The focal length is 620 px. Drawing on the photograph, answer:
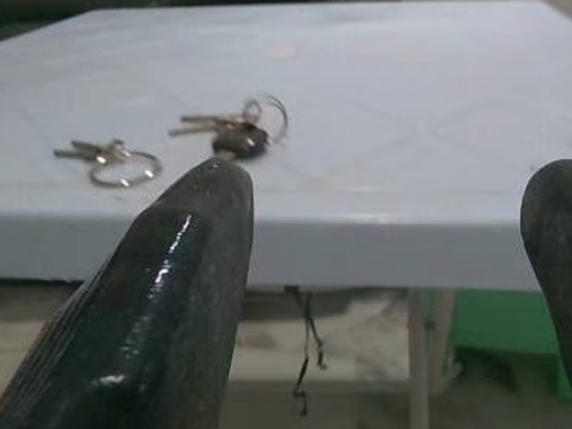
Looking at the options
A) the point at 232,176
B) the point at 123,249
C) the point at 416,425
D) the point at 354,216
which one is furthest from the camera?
the point at 416,425

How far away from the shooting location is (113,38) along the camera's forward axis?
0.831 m

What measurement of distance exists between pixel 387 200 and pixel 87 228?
0.516ft

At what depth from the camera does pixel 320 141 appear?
419 mm

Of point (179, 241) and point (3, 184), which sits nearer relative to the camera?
point (179, 241)

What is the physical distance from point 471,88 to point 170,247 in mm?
498

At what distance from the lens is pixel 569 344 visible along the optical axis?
84mm

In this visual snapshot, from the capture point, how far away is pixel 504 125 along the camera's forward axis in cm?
42.8

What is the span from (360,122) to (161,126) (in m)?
0.148

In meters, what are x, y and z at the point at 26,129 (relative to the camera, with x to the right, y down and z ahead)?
(-0.195, -0.065, 0.482)

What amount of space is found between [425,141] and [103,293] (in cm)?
36.4

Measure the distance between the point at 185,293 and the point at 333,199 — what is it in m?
0.263

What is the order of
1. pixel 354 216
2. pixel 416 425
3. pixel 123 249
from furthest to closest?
pixel 416 425 → pixel 354 216 → pixel 123 249

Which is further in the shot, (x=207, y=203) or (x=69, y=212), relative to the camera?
(x=69, y=212)

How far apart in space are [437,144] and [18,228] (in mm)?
252

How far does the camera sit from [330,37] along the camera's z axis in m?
0.765

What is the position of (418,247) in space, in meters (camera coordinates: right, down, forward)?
(0.064, 0.016, 0.300)

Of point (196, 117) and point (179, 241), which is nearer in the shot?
point (179, 241)

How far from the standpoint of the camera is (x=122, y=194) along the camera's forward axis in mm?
355

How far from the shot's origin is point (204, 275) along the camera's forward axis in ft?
0.239

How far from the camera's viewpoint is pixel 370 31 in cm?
78.3

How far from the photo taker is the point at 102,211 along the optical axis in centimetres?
33.7

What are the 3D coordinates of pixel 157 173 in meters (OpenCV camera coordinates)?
(-0.078, -0.026, 0.384)
